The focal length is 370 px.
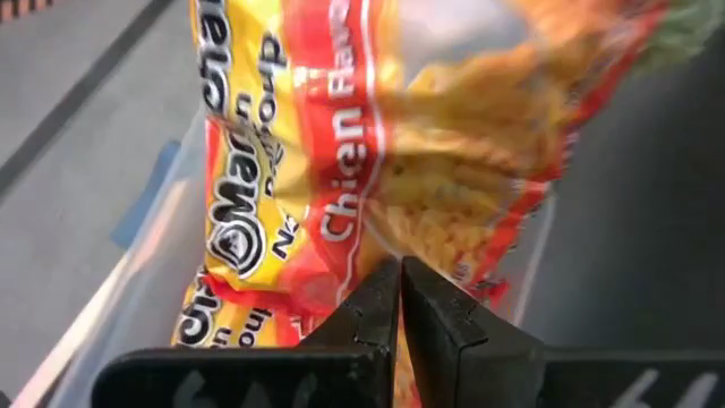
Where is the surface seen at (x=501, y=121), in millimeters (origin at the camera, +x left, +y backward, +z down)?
(-35, -96, -22)

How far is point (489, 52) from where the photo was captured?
0.287 ft

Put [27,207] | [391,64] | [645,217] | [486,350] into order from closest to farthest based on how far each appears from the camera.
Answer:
[486,350] < [391,64] < [645,217] < [27,207]

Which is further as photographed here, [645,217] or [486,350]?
[645,217]

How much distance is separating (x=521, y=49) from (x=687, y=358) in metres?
0.075

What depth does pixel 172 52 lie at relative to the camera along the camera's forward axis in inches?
49.37

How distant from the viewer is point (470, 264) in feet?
0.378

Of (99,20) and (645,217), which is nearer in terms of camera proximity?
(645,217)

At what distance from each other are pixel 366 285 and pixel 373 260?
30mm

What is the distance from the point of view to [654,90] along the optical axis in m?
0.191

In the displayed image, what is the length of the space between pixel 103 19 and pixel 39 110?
0.389 m

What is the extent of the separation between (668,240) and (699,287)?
0.024 meters

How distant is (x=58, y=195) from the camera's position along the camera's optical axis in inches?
45.80

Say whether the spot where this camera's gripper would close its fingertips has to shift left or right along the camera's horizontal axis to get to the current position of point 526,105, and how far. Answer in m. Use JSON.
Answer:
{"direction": "right", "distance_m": 0.031}

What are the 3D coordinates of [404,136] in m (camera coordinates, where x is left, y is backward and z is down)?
(-0.010, -0.096, -0.019)

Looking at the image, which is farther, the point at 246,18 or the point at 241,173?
the point at 241,173

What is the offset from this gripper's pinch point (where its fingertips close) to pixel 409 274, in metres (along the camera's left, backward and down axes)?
(-0.001, 0.020, -0.003)

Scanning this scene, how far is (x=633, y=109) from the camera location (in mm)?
190

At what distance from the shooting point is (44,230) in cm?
113.8

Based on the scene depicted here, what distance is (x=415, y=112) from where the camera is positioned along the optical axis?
0.094 metres

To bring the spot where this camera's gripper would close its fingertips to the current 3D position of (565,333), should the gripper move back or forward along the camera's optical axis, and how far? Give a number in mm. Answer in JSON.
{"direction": "forward", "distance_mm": 60}

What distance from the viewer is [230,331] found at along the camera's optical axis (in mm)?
127

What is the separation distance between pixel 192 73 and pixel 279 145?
52.27 inches

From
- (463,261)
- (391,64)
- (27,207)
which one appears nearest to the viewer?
(391,64)

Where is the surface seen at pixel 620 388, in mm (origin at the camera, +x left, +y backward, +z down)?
(-25, -36, 18)

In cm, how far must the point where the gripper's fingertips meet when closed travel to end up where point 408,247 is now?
0.8

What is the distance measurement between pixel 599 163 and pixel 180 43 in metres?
1.425
